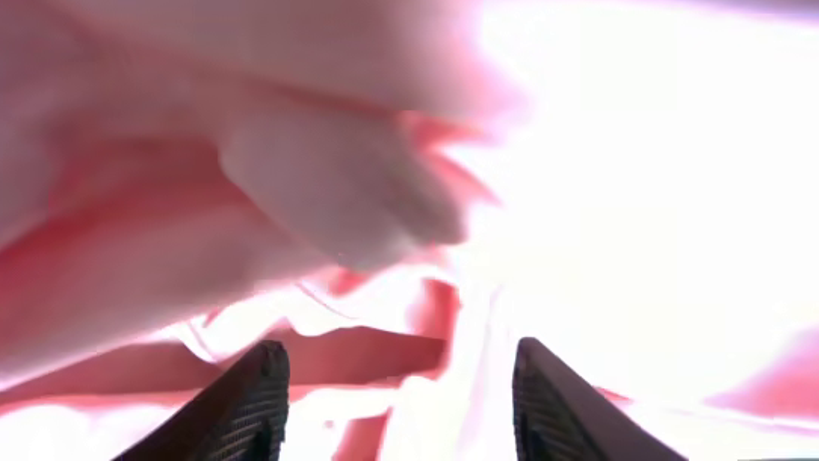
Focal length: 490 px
Q: In the wrist-mounted camera's picture, how far above or below the tool's aim does the pink fabric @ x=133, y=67 appear?
Options: 2 in up | 2 in down
A: 2 in up
Q: Where's the pink fabric relative to the claw, left or right?
Options: left | right
A: left
Q: Along the approach axis, how far is the pink fabric ahead of the jaws?
Options: 4 in | 2 in | 7 in
A: 2 in
